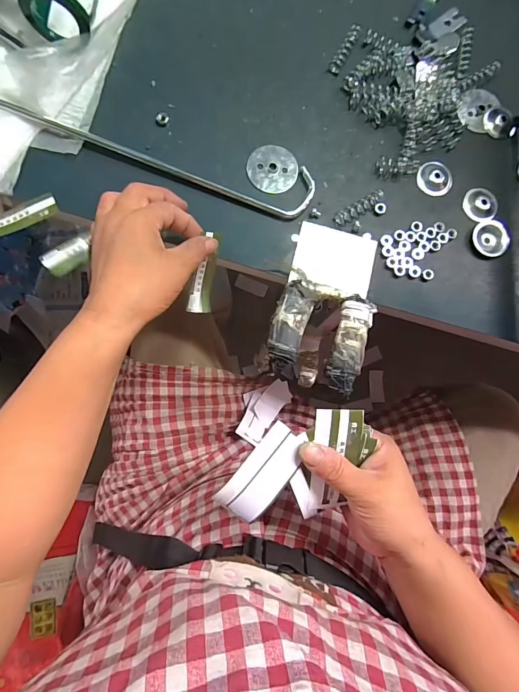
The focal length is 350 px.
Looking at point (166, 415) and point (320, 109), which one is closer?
point (320, 109)

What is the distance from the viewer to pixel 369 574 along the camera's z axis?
31.1 cm

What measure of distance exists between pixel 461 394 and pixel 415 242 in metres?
0.321

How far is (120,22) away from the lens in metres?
0.329

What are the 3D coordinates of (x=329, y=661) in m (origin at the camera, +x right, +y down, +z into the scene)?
(0.037, 0.167, 0.188)

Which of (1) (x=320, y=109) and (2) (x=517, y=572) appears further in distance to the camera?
(2) (x=517, y=572)

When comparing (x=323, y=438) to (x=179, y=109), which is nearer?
(x=323, y=438)

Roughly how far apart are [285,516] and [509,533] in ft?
2.253

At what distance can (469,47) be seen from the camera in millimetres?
352

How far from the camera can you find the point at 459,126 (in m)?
0.345

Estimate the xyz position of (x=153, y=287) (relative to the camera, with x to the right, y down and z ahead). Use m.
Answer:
(-0.074, -0.041, 0.247)

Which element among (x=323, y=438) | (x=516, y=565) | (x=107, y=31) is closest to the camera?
(x=323, y=438)

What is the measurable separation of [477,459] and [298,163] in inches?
16.57

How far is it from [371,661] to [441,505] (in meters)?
0.283

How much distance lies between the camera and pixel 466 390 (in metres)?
0.542

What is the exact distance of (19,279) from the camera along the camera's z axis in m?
0.630

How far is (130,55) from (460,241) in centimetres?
35.5

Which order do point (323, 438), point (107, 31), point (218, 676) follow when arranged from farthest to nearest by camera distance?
point (107, 31) → point (323, 438) → point (218, 676)

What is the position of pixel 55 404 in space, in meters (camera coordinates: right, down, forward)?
(-0.130, 0.037, 0.225)

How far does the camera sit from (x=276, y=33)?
347 mm

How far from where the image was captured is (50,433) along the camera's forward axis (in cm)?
22.8

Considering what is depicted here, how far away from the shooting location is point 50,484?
0.237m

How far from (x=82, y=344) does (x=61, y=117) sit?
0.757 feet
